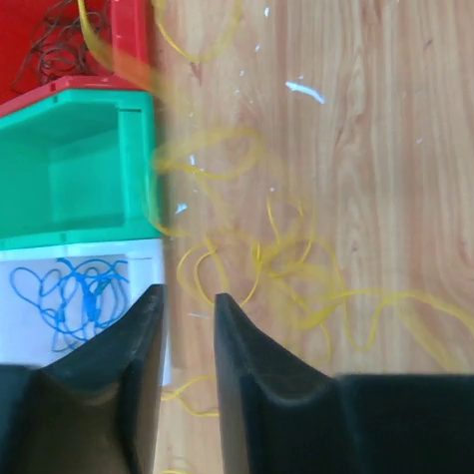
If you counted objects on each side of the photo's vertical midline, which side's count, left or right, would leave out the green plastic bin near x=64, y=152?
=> right
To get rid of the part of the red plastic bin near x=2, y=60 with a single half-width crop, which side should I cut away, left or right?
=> left
